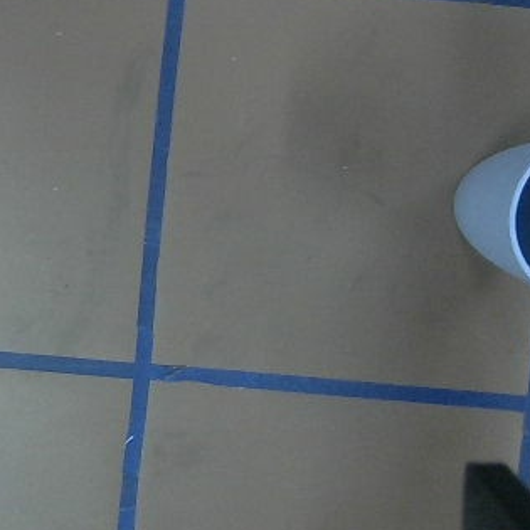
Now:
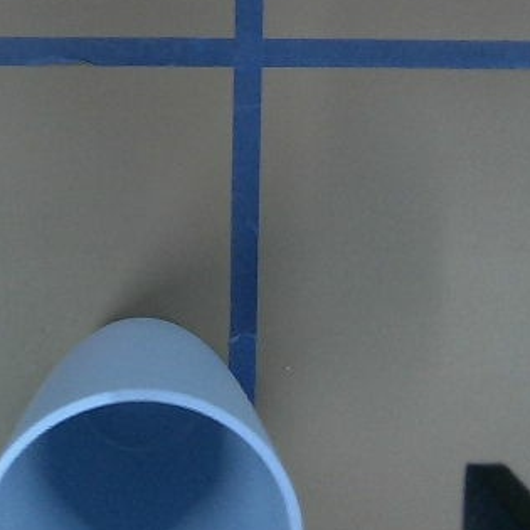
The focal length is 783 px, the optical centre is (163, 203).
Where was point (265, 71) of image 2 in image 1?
out of view
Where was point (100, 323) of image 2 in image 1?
[476, 161]
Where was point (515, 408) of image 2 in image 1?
out of view
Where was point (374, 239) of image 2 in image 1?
out of view
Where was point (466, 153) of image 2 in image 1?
out of view
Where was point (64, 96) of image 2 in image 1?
[471, 20]
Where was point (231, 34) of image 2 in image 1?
out of view
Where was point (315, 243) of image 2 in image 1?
out of view
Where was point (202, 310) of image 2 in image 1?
out of view
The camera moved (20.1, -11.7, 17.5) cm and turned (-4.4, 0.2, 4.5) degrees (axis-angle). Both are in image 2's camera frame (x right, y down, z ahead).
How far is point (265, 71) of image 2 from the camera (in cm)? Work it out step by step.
Same point in image 1: out of view, so can't triangulate
Estimated depth ≈ 26.9 cm
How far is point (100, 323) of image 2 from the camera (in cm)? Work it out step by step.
Same point in image 1: (476, 161)
Lens distortion: small
Without the rotation = (476, 161) rotated by (4.4, -0.2, -4.5) degrees = (469, 76)
Shift in x = 469 - 100 = 369 px
Pixels from centre = 469 - 163 = 306 px
Depth = (focal length * move right - pixels from centre * move ahead) / shift = (783 * 20.1 - 306 * 17.5) / 369 = (15738.3 - 5355) / 369 = 10383.3 / 369 = 28.1 cm
